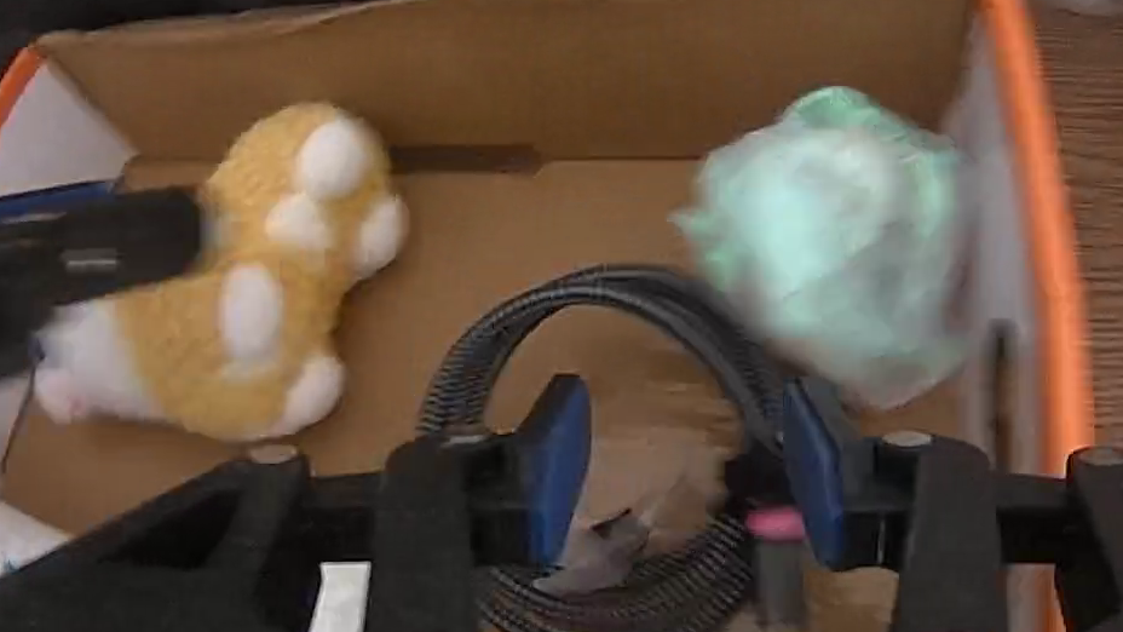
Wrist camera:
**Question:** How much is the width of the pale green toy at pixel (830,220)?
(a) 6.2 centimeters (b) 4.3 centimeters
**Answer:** a

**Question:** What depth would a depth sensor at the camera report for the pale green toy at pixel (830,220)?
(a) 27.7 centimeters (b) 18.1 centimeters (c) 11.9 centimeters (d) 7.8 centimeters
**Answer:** b

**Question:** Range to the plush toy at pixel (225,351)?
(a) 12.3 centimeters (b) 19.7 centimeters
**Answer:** b

